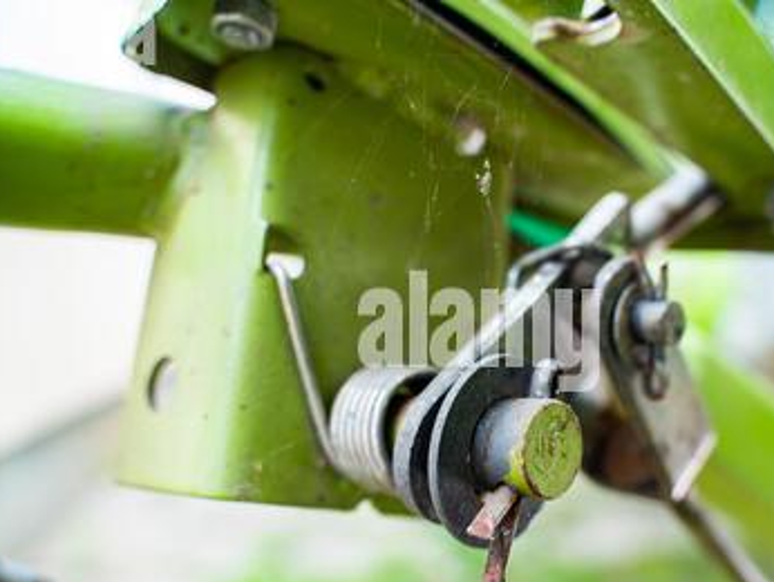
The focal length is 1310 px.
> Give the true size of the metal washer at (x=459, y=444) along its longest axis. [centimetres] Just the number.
3.2
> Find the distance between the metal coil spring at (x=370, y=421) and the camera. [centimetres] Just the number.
25.0
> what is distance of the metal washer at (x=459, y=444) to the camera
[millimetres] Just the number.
230
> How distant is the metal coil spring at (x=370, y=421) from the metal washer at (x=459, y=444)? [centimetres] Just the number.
2.6
